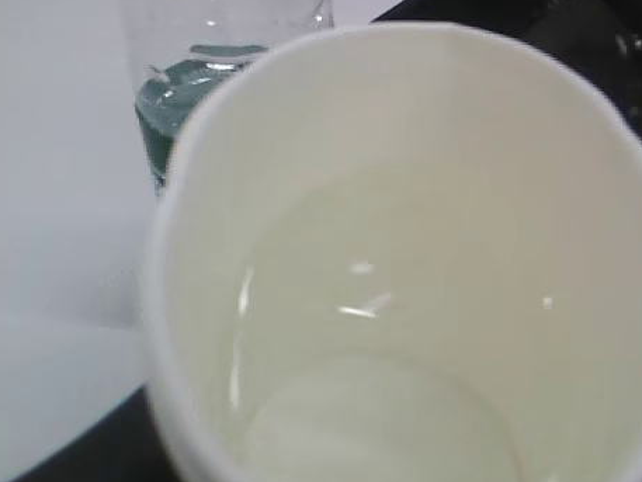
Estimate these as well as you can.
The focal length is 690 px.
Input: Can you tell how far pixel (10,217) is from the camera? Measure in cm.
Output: about 28.7cm
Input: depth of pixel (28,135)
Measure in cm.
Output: about 33.5cm
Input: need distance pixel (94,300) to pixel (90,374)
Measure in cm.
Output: about 3.4cm
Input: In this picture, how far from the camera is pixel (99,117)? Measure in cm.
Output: about 34.8cm
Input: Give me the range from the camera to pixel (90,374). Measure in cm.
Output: about 22.5cm
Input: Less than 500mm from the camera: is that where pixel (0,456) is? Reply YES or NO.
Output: YES
